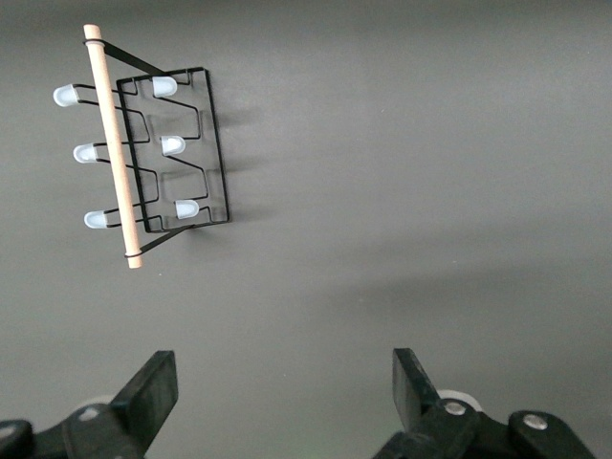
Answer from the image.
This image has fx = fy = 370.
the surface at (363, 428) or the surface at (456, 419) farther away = the surface at (363, 428)
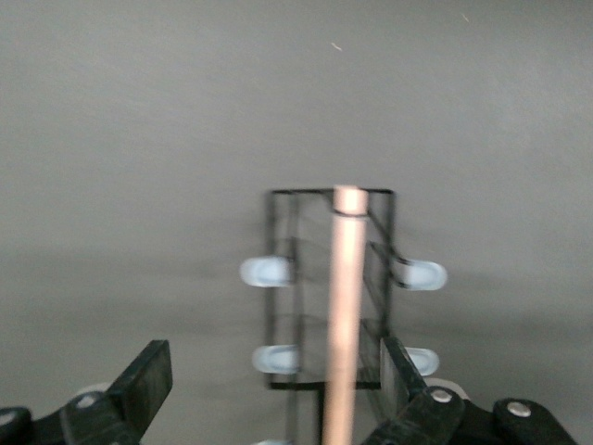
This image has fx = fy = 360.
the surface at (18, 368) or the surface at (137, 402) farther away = the surface at (18, 368)
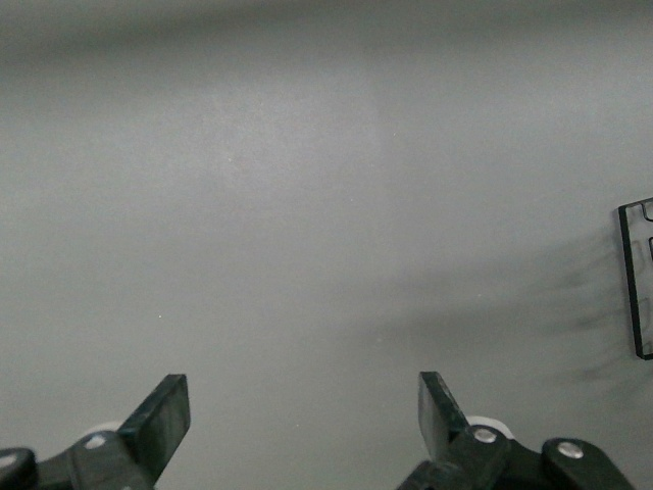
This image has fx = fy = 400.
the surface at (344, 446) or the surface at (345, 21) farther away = the surface at (344, 446)
